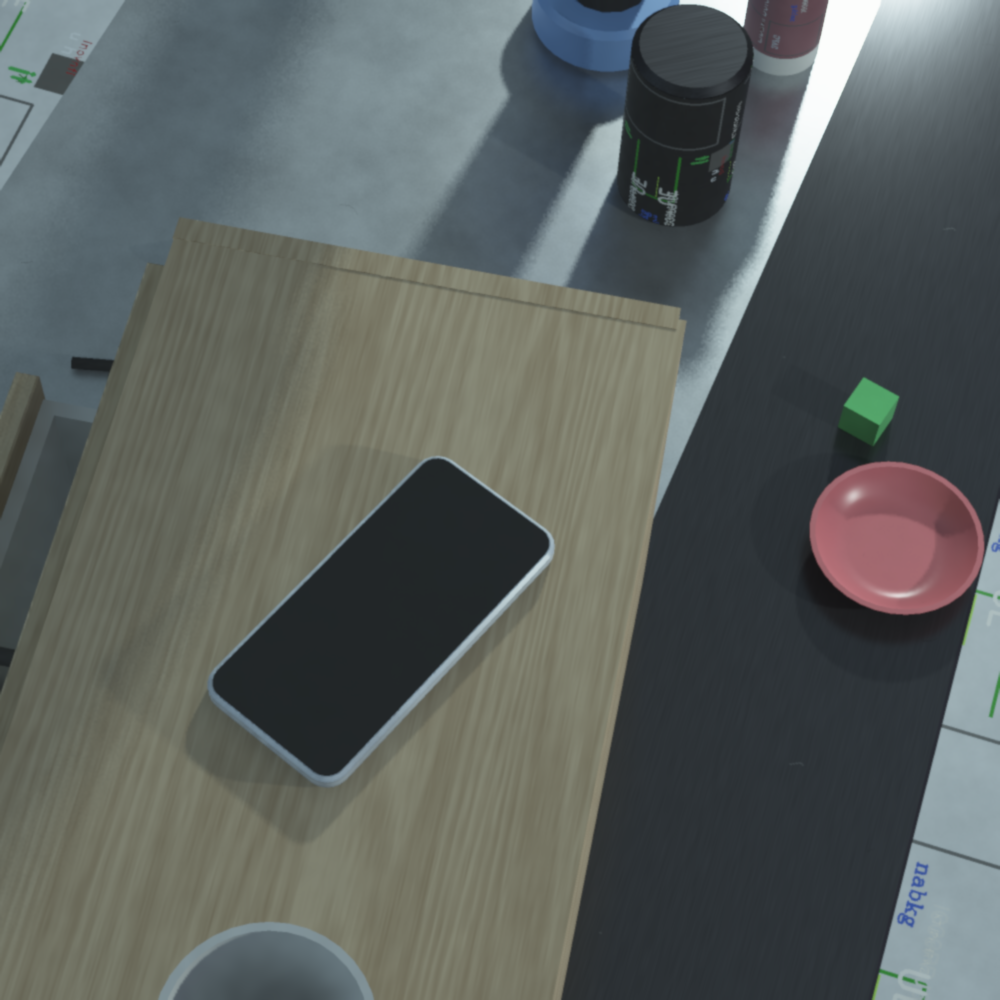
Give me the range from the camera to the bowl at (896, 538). 1.26 meters
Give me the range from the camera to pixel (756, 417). 1.30 meters
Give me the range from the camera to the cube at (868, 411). 1.28 meters
